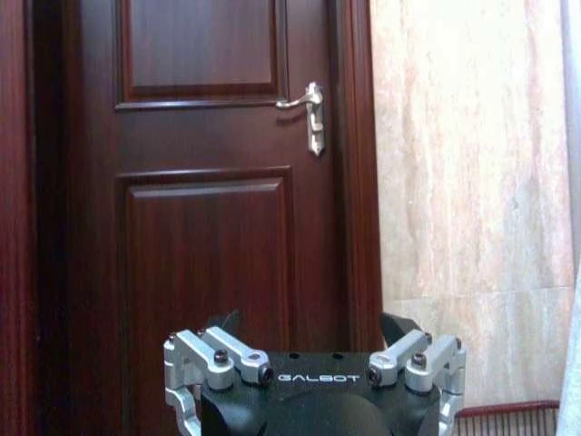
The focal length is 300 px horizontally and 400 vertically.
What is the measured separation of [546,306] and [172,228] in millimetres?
936

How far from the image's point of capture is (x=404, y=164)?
0.70 m

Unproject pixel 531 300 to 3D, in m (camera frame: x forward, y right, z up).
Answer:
(0.708, 0.574, -0.139)

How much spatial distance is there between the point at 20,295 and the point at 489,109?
1.11 metres

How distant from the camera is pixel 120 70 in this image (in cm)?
76.1

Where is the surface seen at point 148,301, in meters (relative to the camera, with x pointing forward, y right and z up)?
(0.750, -0.371, -0.149)

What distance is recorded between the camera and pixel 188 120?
0.77 m

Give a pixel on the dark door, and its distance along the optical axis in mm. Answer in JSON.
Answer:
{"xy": [218, 209], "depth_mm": 769}

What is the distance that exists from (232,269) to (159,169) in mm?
271

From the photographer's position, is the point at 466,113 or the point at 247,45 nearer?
the point at 466,113

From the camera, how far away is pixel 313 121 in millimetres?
783

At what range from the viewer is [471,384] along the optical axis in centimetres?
69.1

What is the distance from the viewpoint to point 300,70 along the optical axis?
2.608 feet

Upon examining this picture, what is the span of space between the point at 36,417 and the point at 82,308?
7.28 inches

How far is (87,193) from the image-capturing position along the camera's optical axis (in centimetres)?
74.5

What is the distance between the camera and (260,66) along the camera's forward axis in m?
0.79

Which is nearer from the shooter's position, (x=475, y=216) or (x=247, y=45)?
(x=475, y=216)
